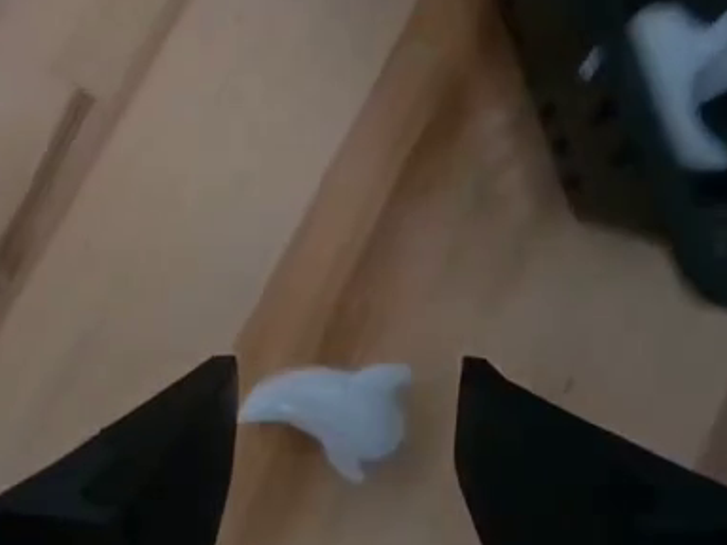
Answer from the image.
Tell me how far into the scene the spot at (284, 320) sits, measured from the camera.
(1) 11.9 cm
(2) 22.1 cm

(1)

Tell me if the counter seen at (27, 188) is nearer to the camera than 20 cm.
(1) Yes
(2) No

(1)

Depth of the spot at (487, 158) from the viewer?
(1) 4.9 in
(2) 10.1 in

(1)

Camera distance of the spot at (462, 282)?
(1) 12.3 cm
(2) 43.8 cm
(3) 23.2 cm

(1)

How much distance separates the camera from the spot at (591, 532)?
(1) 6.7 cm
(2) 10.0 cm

(1)

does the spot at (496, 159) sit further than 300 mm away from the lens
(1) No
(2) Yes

(1)

